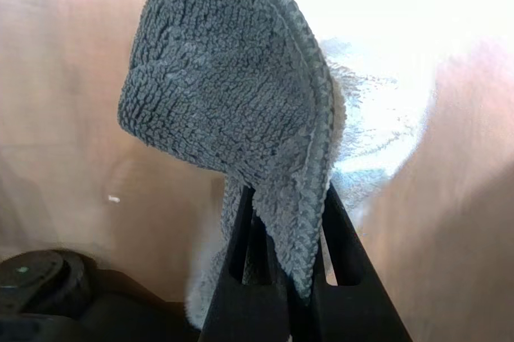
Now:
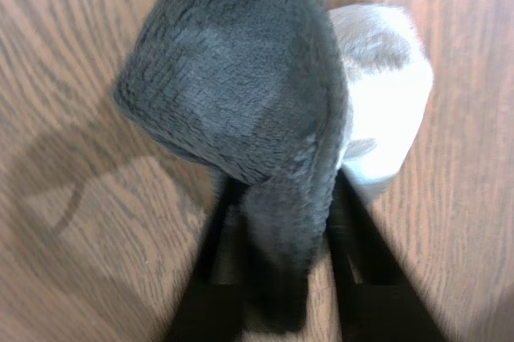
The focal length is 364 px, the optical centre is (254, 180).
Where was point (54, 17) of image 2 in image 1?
out of view
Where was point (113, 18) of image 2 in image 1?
out of view
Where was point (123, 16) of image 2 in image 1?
out of view
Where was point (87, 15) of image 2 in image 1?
out of view
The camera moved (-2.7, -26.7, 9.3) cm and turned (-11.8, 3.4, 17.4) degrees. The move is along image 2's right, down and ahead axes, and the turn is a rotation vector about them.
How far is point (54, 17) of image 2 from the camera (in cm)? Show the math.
Same point in image 1: out of view, so can't triangulate
Depth ≈ 18.5 cm
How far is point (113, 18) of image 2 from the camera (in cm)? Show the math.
Same point in image 1: out of view, so can't triangulate
Depth ≈ 19.0 cm
